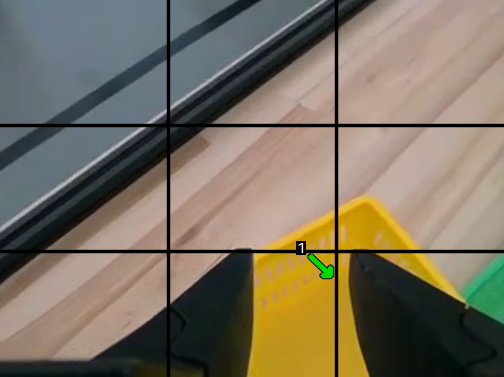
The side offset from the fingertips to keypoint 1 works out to 1.2 in to the right.
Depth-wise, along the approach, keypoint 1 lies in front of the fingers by 6.1 in.
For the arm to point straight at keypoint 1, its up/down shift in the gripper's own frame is 3.5 in down.
